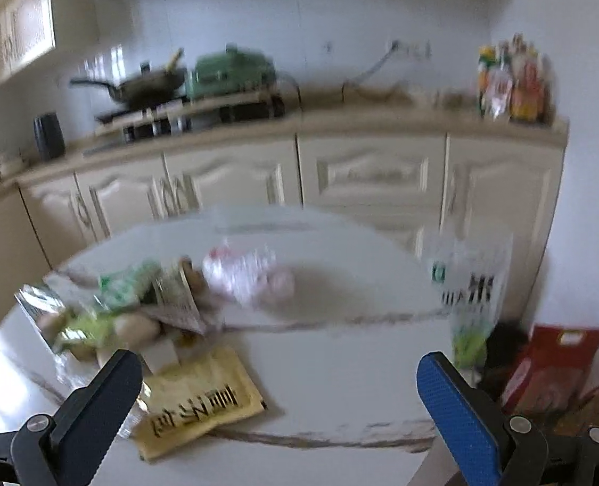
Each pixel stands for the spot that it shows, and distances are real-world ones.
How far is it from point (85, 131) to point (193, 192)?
3.493 ft

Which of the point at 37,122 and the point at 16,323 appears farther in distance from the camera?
the point at 37,122

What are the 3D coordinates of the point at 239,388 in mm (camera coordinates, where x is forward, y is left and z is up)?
(235, 46, -112)

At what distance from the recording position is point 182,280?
13.38 inches

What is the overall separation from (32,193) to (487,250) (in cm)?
166.3

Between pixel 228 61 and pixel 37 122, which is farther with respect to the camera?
pixel 37 122

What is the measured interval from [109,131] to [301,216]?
1.377m

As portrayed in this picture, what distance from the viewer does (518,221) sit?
33.38 inches

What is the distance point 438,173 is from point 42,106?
2.018 m

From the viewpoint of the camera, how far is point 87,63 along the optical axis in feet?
4.084

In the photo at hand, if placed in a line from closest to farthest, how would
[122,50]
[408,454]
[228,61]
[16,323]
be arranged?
[408,454]
[16,323]
[228,61]
[122,50]

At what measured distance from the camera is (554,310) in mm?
803

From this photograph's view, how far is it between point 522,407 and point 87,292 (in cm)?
101.5

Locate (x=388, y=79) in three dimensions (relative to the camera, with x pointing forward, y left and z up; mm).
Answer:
(1194, -369, 667)

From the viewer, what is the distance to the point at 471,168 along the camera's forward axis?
0.805 metres

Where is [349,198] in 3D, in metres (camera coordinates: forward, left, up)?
(0.895, -0.138, 0.124)

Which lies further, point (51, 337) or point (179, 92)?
point (179, 92)

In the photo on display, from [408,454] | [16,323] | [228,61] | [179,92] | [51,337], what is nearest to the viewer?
[408,454]

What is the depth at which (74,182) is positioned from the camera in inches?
38.16

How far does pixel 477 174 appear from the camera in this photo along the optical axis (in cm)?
81.0

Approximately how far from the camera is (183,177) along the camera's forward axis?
0.921 m

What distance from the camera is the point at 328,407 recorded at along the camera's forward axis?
219 millimetres

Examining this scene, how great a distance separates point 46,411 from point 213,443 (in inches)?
6.80
